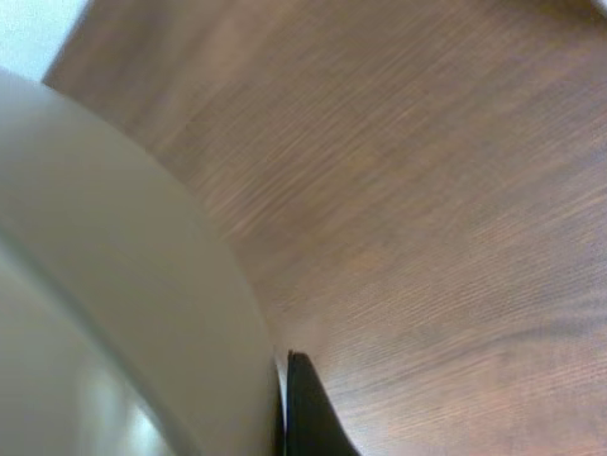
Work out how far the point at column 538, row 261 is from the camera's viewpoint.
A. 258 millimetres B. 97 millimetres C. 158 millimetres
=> A.
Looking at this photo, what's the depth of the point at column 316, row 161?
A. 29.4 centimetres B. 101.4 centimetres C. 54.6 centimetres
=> A.
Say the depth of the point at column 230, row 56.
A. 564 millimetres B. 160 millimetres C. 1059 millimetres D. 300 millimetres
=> D.
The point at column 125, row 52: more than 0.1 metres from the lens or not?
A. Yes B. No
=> A.
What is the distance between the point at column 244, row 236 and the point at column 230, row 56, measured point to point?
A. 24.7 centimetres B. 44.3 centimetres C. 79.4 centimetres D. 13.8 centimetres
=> D.
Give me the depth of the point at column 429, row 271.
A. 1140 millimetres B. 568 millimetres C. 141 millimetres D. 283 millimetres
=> D.
